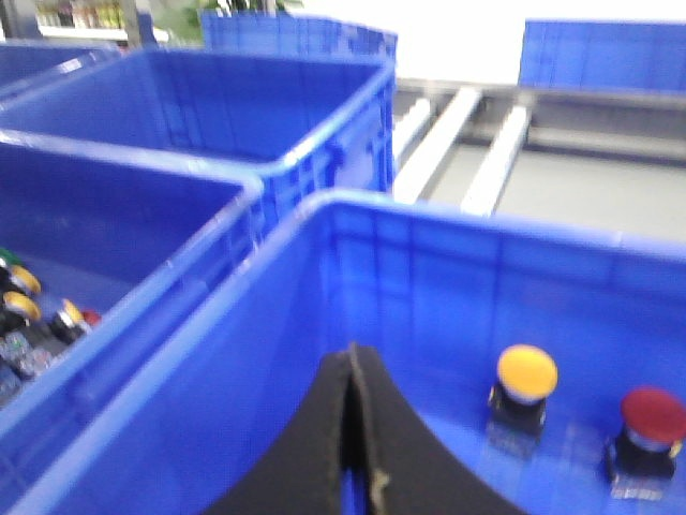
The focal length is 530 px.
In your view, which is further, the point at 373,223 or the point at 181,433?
the point at 373,223

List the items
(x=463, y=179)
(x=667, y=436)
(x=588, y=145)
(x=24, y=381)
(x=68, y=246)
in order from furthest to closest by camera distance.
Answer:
(x=588, y=145) → (x=463, y=179) → (x=68, y=246) → (x=24, y=381) → (x=667, y=436)

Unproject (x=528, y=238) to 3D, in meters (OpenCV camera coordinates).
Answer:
(0.125, -0.004, 0.350)

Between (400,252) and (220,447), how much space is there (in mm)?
185

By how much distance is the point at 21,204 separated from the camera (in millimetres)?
566

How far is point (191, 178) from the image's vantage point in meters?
0.452

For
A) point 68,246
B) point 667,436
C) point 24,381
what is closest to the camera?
point 667,436

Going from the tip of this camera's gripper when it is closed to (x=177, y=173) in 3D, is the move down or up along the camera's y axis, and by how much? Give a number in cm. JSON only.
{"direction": "up", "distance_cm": 9.4}

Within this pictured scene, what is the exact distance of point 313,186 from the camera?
1.682ft

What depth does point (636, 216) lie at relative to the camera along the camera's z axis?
2.404 ft

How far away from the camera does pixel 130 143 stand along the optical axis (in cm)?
82.4

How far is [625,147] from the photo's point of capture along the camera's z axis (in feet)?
3.023

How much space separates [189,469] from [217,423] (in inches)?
1.16

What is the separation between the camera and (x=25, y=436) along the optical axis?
266mm

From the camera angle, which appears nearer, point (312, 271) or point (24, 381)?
point (312, 271)

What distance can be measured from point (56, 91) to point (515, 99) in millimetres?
761

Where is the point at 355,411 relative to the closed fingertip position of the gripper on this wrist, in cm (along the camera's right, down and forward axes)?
(0.0, -0.3, -2.5)

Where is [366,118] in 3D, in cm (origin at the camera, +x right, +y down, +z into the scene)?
(2.9, -14.2, 59.3)

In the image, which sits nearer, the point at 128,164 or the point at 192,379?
the point at 192,379

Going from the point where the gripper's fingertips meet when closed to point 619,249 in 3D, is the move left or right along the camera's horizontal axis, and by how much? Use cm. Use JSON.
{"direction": "right", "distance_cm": 17.0}

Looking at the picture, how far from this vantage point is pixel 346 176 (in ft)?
1.889

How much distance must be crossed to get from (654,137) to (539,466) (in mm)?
757

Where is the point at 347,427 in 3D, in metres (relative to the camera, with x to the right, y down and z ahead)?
(0.001, 0.031, 0.090)

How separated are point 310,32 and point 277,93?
77.3cm

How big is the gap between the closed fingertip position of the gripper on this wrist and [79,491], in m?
0.179

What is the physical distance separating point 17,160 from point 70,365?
333mm

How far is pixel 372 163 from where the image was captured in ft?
2.136
